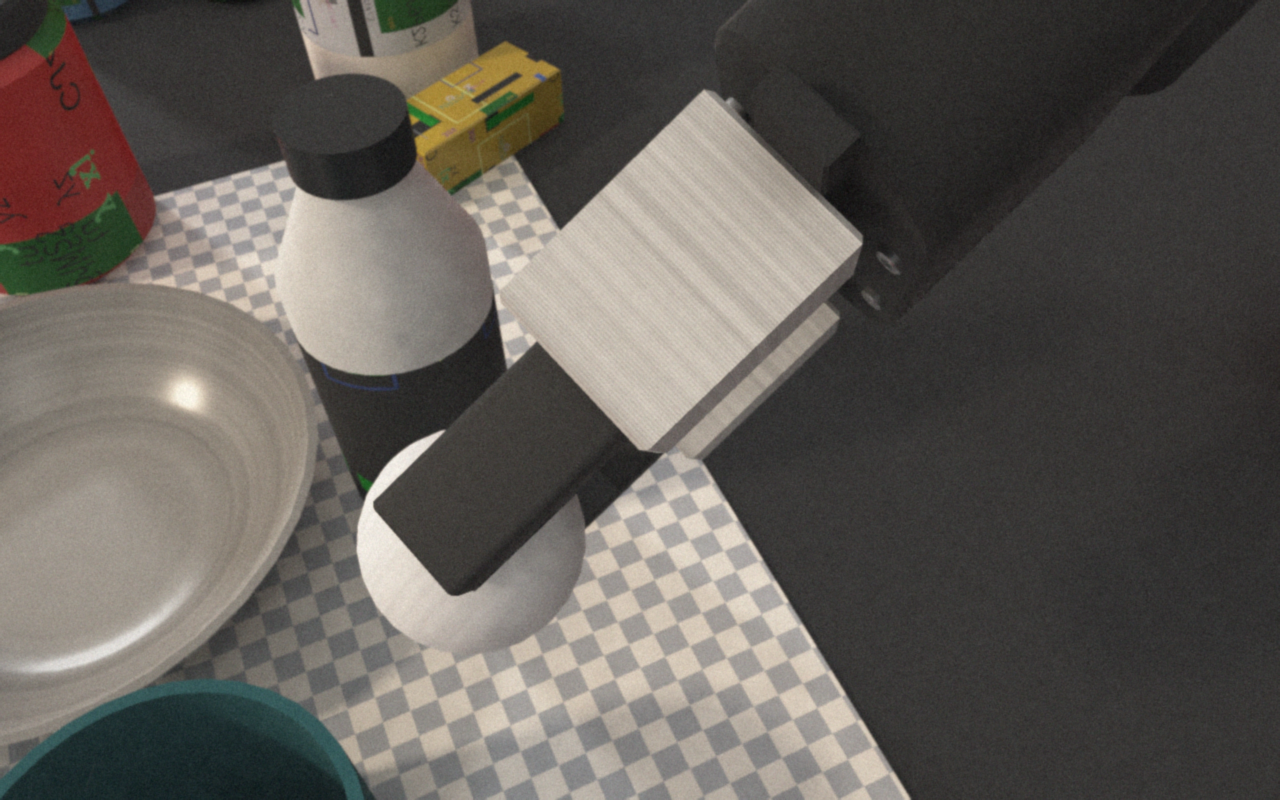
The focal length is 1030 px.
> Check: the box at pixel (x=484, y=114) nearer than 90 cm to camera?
yes
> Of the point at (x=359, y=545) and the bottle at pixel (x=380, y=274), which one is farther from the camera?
the bottle at pixel (x=380, y=274)
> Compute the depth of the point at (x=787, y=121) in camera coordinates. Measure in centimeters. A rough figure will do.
13 cm
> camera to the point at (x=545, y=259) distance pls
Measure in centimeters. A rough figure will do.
14 cm
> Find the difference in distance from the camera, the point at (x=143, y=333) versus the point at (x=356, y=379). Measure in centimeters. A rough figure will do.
10 cm
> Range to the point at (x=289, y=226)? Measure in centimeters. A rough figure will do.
25 cm
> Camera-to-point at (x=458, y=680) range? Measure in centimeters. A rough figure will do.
30 cm
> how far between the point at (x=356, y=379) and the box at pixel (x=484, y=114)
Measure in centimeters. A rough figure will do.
20 cm
